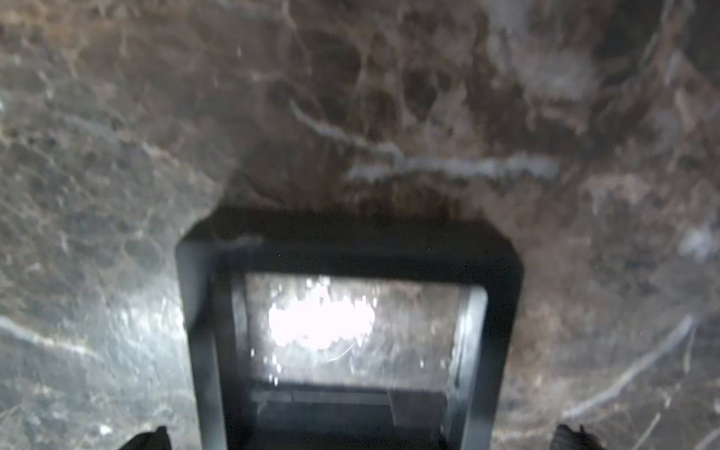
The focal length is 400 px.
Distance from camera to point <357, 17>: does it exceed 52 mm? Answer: Yes
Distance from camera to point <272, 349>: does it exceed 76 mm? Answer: Yes
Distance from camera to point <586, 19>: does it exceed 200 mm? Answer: No
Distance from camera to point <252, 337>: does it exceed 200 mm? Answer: No
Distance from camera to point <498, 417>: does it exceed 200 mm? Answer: No
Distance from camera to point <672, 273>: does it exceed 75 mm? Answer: Yes
